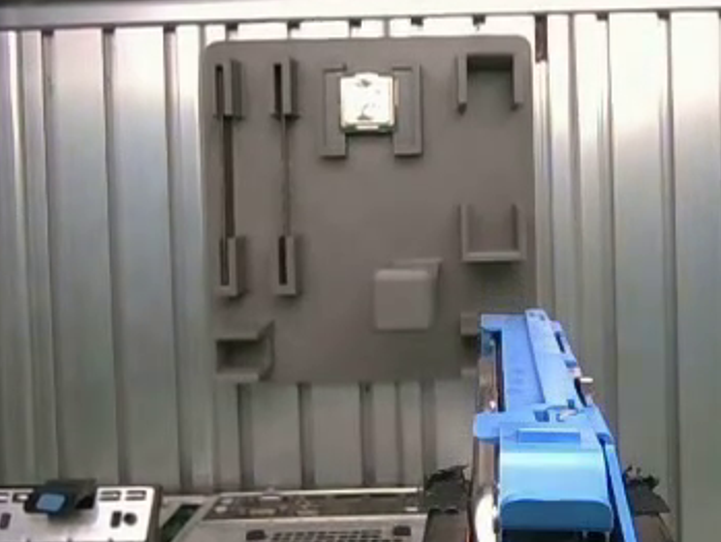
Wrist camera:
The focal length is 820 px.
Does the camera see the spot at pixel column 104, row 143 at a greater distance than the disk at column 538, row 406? Yes.
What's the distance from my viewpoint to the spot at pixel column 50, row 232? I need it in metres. 0.559 metres.
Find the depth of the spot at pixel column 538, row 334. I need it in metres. 0.223 metres.
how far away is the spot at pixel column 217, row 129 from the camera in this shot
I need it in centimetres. 52.0 centimetres.
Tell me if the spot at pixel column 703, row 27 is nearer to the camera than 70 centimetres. Yes.
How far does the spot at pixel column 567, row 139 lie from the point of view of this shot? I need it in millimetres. 509 millimetres.
